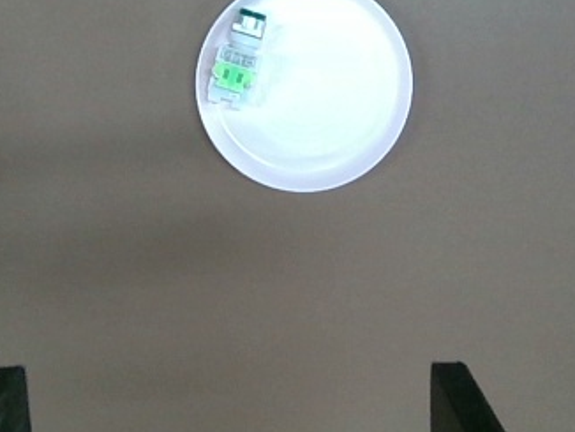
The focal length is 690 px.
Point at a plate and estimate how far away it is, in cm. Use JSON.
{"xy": [320, 117], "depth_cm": 60.2}
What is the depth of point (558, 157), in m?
0.603
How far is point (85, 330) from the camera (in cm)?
63.3
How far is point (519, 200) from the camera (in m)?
0.608
